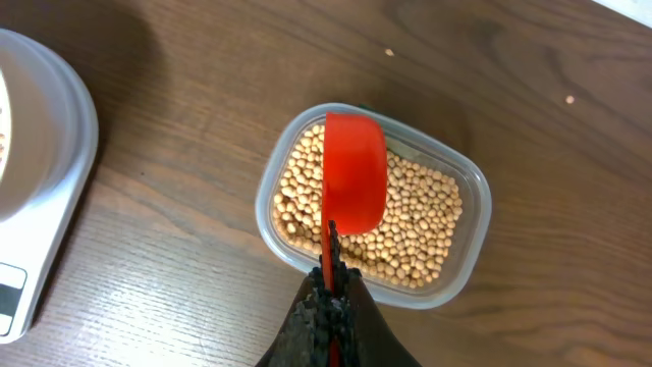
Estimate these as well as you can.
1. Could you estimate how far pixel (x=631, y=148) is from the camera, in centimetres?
Around 33.5 centimetres.
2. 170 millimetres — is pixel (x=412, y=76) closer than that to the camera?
nope
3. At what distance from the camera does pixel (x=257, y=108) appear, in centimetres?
It's 28.9 centimetres away.
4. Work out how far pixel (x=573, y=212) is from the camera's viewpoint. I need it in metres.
0.326 metres.
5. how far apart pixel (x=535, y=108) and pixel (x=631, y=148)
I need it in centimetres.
Looks like 11.4 centimetres.
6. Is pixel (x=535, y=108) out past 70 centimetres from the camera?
nope
